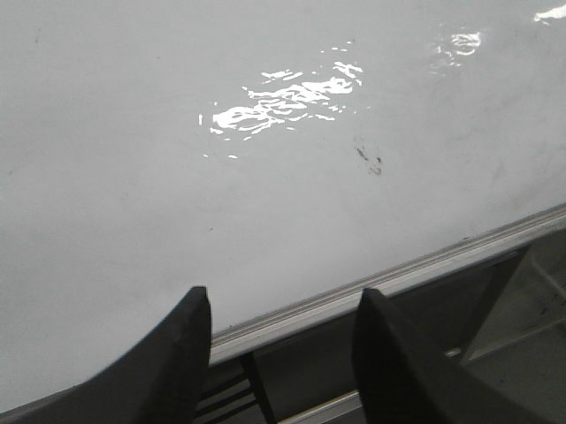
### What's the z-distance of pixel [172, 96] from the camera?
About 24.7 cm

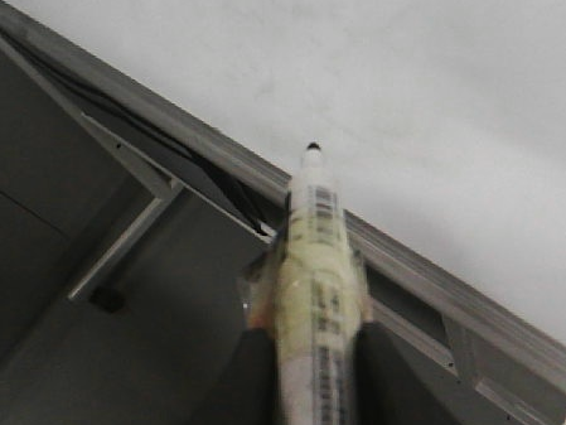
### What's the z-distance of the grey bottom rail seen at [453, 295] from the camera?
About 28.5 cm

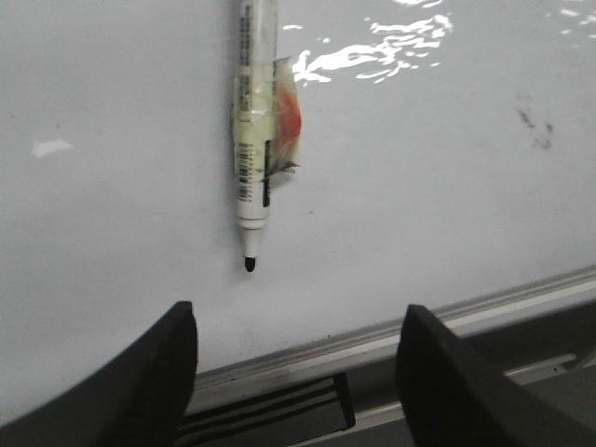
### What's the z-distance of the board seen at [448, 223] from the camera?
About 22.1 cm

